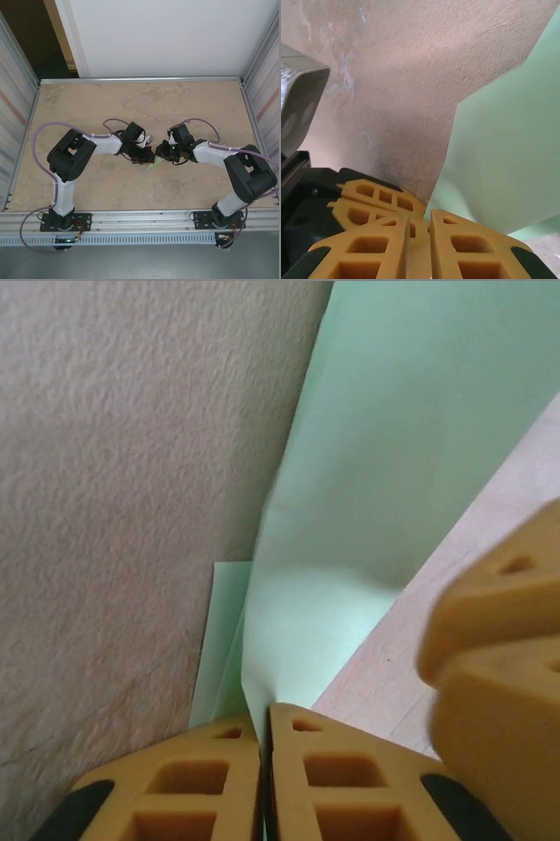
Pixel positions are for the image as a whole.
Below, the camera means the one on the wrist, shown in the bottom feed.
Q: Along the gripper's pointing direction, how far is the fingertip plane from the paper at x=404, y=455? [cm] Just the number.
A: 2.2
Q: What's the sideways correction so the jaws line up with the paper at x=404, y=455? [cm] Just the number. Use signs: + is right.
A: 2.8
